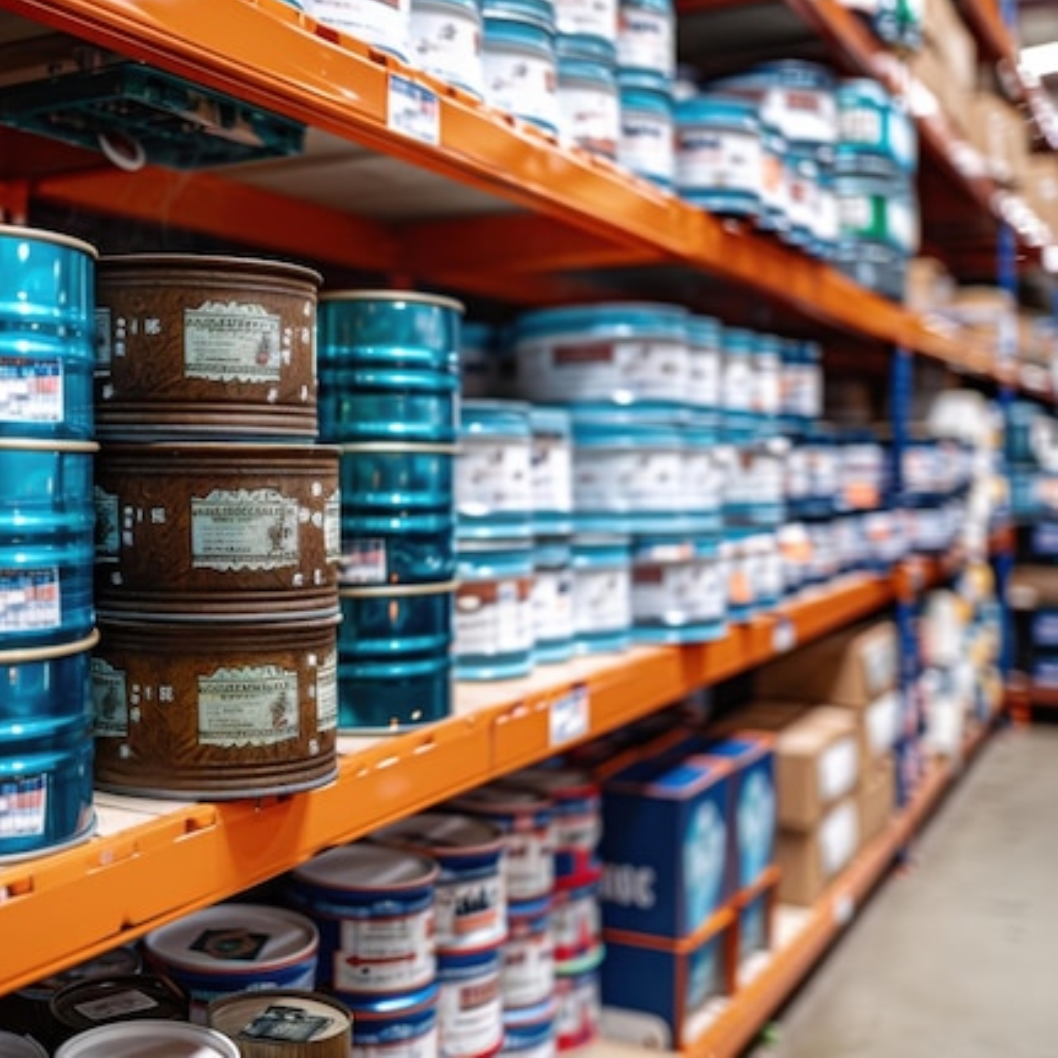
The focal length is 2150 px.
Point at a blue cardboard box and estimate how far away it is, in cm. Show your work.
Position in the image: (666, 845)
Endpoints: (646, 934), (683, 759)
Size in the image = √((683 − 646)² + (934 − 759)²) = 179 px
Real size ≈ 26.2 cm
Distance = focal length × real size / size in the image = 2150 × 26.2 / 179 = 314.7 cm
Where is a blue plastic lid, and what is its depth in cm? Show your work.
Position in the image: (607, 320)
Endpoints: (516, 320), (686, 320)
Size in the image = 686 − 516 = 170 px
Real size ≈ 23.5 cm
Distance = focal length × real size / size in the image = 2150 × 23.5 / 170 = 297.2 cm
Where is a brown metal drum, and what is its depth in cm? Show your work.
Position in the image: (217, 529)
Endpoints: (99, 529), (337, 531)
Size in the image = √((337 − 99)² + (531 − 529)²) = 238 px
Real size ≈ 21.2 cm
Distance = focal length × real size / size in the image = 2150 × 21.2 / 238 = 191.5 cm
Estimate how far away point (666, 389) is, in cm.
301.0
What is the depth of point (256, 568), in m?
1.918
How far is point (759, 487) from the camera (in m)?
3.438
